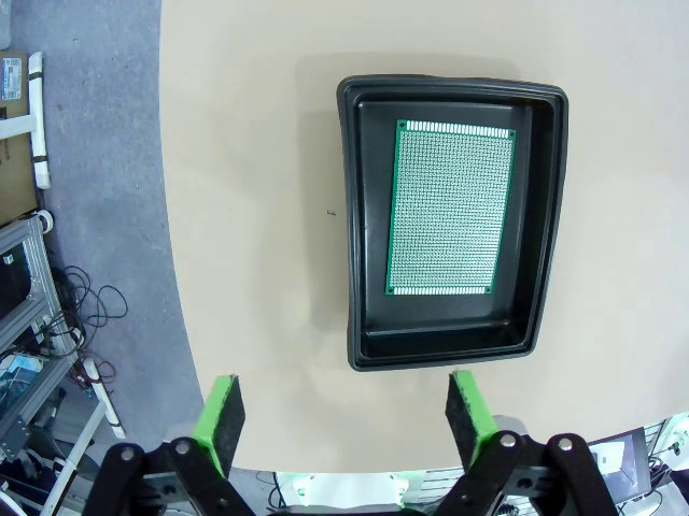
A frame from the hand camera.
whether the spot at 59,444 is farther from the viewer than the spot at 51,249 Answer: yep
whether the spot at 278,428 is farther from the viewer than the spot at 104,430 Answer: nope
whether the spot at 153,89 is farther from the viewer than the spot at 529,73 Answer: yep
